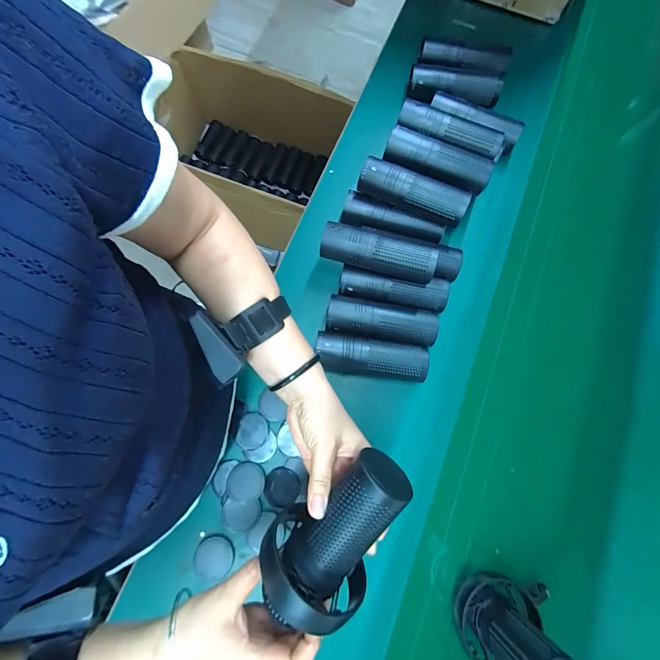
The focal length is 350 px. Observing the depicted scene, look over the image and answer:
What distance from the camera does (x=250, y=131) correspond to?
1.304 metres

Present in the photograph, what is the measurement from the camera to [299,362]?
1.139 feet

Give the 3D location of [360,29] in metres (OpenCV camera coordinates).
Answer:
(0.147, -1.439, 1.563)

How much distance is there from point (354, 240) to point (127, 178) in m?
0.327

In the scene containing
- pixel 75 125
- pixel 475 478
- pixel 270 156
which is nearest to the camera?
pixel 75 125

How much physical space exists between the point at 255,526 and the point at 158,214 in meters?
0.417

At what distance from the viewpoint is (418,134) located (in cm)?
51.6

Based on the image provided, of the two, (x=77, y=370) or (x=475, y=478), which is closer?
(x=77, y=370)

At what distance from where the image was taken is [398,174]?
0.500 metres

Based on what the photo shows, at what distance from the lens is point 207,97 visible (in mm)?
1196

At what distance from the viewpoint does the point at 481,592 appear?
0.474 m

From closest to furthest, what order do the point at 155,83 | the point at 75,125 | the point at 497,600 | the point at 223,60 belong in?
the point at 75,125 → the point at 155,83 → the point at 497,600 → the point at 223,60

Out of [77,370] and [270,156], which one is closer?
[77,370]

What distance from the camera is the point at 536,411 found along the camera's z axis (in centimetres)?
64.8

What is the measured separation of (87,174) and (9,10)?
0.208ft

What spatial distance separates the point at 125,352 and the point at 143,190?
0.104 m

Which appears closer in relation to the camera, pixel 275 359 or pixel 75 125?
pixel 75 125

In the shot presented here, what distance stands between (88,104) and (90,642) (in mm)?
398

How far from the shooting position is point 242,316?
0.329 metres

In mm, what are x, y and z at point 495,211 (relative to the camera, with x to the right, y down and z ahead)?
(299, -216, 619)

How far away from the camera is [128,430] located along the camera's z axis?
19.5 cm

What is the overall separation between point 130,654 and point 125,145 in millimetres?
383

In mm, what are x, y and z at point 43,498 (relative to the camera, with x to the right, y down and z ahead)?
(-131, 76, 166)
